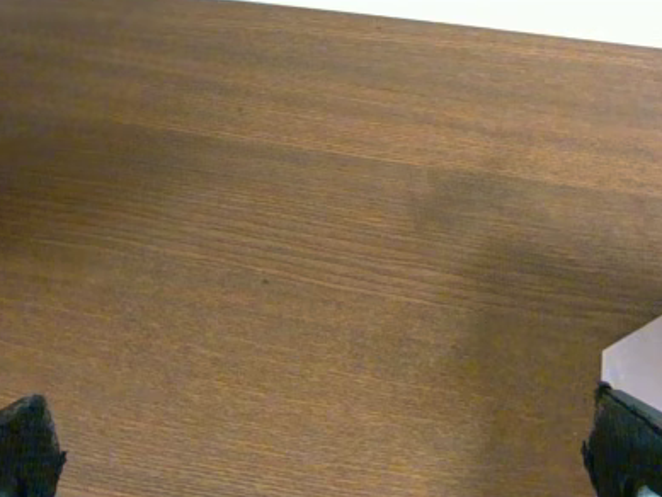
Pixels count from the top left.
what depth is the spot at (606, 19) at
a. 17.1 inches b. 31.7 inches
a.
I'd like the distance from the camera to the spot at (9, 147).
a. 10.8 inches b. 4.7 inches c. 16.4 inches d. 7.1 inches
c.
Which is closer to the camera if you compare the spot at (599, 462) and the spot at (514, 382)?
a. the spot at (599, 462) b. the spot at (514, 382)
a.
The spot at (502, 331) is how far from the camera?
a. 13.7 inches b. 20.5 inches
a.
